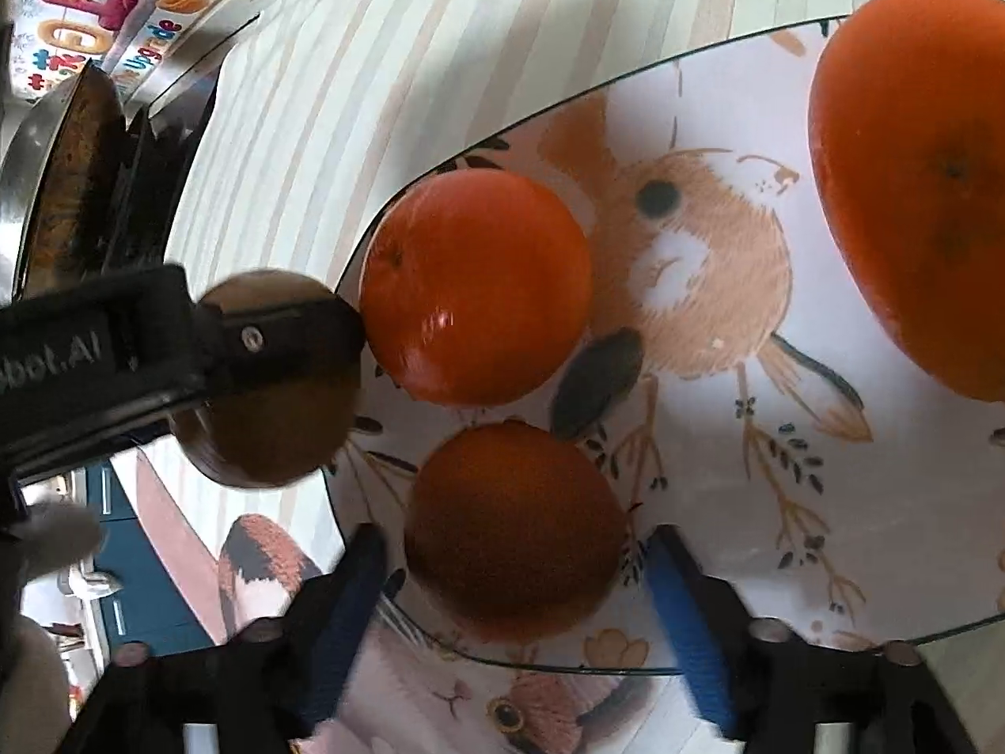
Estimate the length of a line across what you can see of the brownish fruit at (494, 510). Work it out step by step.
Physical size ≈ 5.1 cm
Opposite edges: (437, 449), (590, 612)
Apparent size = √((590 - 437)² + (612 - 449)²) = 224 px
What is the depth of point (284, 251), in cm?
24.2
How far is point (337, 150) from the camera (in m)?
0.221
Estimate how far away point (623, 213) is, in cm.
13.2
